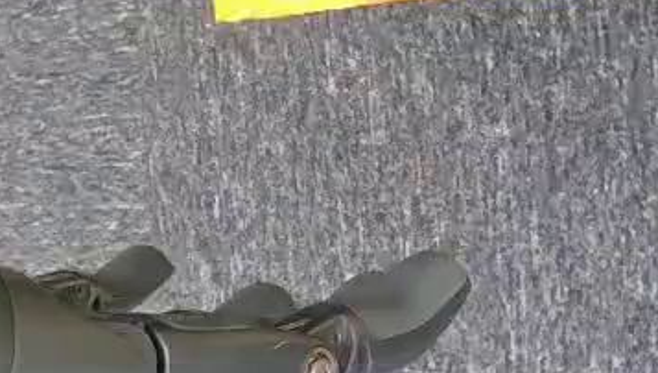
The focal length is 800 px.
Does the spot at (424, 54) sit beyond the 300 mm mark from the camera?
Yes
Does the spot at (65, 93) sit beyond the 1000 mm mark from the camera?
No
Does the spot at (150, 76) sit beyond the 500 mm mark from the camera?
Yes
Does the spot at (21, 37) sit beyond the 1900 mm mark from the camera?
No
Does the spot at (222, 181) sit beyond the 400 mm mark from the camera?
Yes
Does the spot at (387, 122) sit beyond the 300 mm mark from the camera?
Yes
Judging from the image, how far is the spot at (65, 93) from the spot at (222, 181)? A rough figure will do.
232 mm
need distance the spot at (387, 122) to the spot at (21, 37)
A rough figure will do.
465 mm
